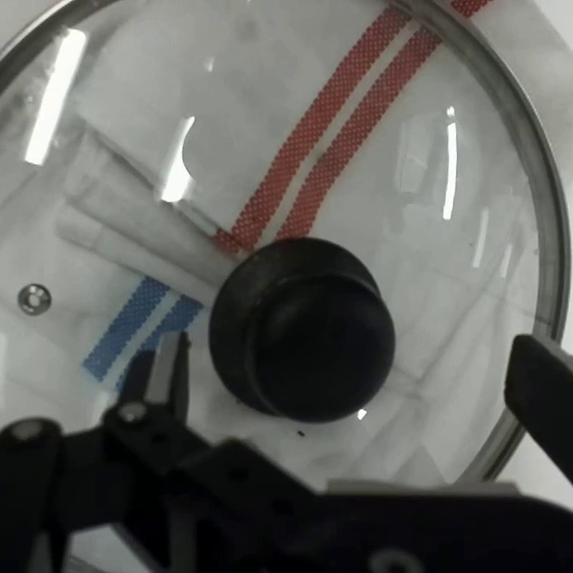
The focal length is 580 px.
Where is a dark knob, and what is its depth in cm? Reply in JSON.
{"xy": [300, 317], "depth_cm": 15.8}
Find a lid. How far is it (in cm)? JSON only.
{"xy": [180, 132], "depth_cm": 18.3}
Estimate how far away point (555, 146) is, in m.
0.218
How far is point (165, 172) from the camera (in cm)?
18.4
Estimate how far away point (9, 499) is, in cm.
9.1
